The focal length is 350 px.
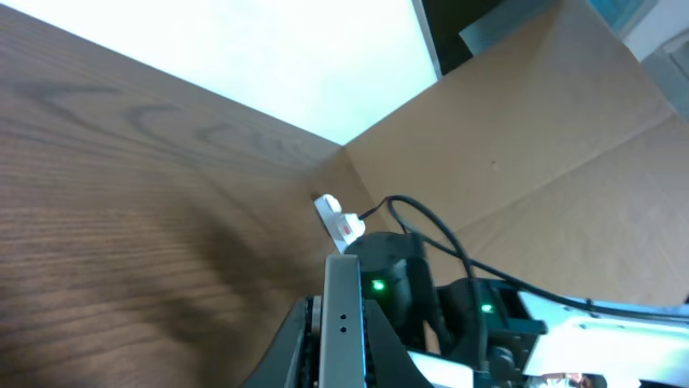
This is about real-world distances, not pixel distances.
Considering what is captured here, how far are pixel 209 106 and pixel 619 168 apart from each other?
3.149 ft

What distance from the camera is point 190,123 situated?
1.579 feet

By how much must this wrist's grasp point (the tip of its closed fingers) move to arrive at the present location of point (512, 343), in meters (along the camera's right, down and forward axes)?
(0.122, 0.075, 0.159)

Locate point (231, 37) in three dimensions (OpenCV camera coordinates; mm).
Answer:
(-165, -224, 495)

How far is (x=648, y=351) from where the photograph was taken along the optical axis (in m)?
0.271

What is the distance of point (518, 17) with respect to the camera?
1032 millimetres

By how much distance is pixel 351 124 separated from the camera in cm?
103.6

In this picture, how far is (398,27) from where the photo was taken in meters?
0.692

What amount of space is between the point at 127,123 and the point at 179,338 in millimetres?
237

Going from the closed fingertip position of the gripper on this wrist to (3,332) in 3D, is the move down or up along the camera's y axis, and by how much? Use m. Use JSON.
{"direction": "down", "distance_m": 0.048}

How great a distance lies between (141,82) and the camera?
0.435 m

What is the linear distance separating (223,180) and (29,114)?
21.8cm

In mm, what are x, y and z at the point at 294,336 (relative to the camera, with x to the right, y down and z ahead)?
(-11, 29, 72)

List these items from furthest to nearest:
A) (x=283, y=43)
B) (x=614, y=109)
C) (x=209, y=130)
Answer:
1. (x=614, y=109)
2. (x=283, y=43)
3. (x=209, y=130)

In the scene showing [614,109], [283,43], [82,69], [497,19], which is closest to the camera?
[82,69]

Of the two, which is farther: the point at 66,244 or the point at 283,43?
the point at 283,43

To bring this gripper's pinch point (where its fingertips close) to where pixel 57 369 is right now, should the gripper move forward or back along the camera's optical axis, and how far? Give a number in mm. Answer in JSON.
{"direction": "forward", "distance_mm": 122}

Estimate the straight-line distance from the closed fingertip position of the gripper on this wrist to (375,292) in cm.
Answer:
17.8

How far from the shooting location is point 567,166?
0.913m

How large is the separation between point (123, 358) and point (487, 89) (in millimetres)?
1025

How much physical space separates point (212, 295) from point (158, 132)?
0.677ft

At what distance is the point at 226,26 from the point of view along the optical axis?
1.552 ft

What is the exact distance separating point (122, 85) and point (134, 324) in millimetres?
278

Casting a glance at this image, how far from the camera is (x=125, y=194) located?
328mm

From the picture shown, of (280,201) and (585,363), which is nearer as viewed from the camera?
(585,363)

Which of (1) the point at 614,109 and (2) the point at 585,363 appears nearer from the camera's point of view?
(2) the point at 585,363

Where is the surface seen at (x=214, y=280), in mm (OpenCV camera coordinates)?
(-141, 91, 369)
